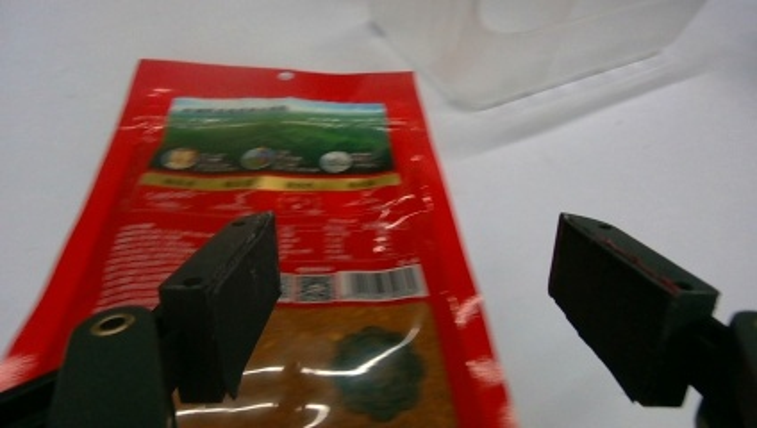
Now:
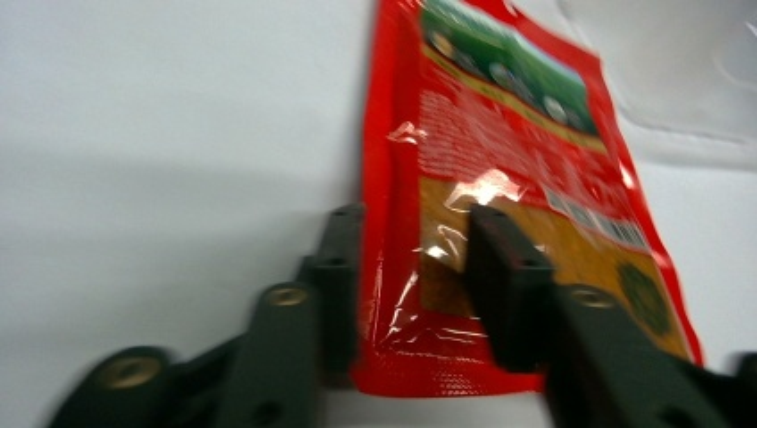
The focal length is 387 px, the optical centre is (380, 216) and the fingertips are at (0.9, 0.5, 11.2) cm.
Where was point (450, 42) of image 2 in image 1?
[195, 149]
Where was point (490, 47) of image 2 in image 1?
[249, 130]
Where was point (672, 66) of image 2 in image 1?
[461, 45]
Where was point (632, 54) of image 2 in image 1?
[431, 46]
